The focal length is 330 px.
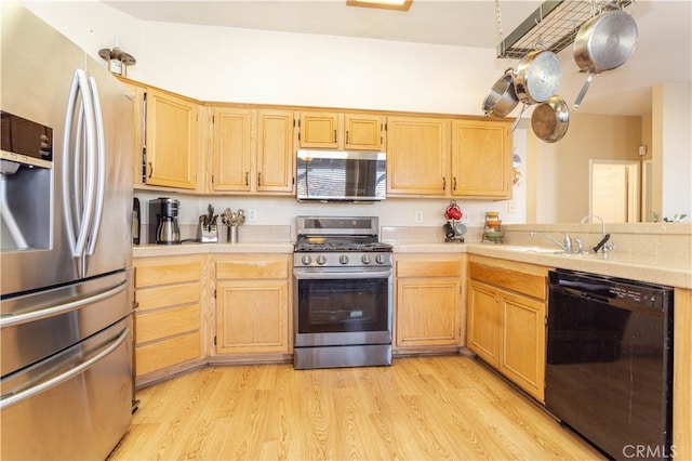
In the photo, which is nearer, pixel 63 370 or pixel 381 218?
pixel 63 370

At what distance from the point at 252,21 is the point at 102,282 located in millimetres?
2513

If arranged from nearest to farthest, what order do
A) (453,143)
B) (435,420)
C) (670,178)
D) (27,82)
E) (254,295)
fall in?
(27,82), (435,420), (254,295), (453,143), (670,178)

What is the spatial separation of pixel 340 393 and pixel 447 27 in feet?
10.1

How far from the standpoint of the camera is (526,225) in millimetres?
2908

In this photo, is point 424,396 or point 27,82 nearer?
point 27,82

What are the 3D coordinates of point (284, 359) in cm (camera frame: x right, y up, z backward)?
(-48, -101, -258)

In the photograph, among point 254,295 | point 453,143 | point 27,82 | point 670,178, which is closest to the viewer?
point 27,82

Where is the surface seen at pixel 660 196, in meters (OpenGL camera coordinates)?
(3.88, 0.42, -4.09)

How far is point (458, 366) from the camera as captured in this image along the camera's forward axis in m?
2.55

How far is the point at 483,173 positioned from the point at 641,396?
6.86 feet

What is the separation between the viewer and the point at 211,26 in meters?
2.95

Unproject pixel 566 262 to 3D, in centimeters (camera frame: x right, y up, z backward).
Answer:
(113, -16, -170)

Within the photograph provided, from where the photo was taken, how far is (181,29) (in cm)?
291

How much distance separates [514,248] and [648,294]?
114 cm

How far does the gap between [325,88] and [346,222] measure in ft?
4.14

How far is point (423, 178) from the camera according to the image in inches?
117

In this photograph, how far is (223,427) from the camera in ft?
5.73

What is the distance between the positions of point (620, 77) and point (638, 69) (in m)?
0.19

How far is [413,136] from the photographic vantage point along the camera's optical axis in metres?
2.93

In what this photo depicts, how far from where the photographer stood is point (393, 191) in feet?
9.58

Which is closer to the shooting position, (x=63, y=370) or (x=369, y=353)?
(x=63, y=370)

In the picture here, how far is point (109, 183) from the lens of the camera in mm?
1466
